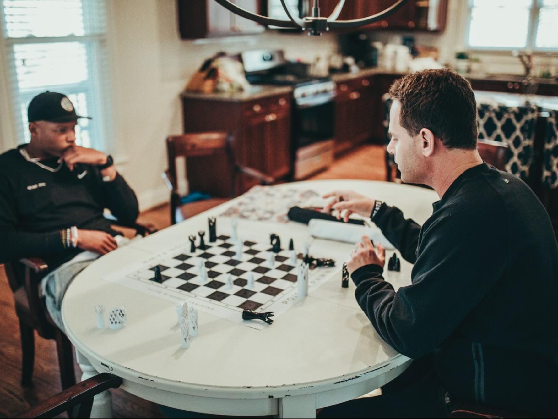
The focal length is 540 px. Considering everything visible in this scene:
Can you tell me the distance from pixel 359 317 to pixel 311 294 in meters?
0.19

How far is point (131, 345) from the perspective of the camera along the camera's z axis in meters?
1.36

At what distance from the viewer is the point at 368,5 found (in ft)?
21.1

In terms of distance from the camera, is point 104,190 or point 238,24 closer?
point 104,190

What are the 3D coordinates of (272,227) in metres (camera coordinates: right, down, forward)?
(-0.03, 0.07, 2.20)

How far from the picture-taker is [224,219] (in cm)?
228

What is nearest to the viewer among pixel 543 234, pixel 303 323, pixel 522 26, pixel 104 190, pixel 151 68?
pixel 543 234

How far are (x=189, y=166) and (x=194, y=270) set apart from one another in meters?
3.07

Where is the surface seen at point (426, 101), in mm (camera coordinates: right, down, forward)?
(351, -256, 1285)

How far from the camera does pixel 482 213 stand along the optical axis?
1.21m

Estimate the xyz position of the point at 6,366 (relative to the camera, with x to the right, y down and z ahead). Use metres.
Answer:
(-1.22, 0.70, 2.45)

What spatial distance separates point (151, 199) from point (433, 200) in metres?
2.78

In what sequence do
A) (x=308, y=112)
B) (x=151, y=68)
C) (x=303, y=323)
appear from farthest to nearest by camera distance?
(x=308, y=112) > (x=151, y=68) > (x=303, y=323)

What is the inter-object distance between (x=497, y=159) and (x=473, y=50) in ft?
15.8

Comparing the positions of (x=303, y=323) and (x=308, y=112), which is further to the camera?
(x=308, y=112)

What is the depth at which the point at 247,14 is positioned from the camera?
1.35 meters

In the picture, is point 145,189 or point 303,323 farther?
point 145,189

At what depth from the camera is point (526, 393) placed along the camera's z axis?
1240mm

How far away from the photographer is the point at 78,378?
7.88 feet

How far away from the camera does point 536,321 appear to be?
1213mm

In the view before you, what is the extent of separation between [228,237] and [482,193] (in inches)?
43.4

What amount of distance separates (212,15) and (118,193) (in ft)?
7.78

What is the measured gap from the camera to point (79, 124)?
3.88 metres
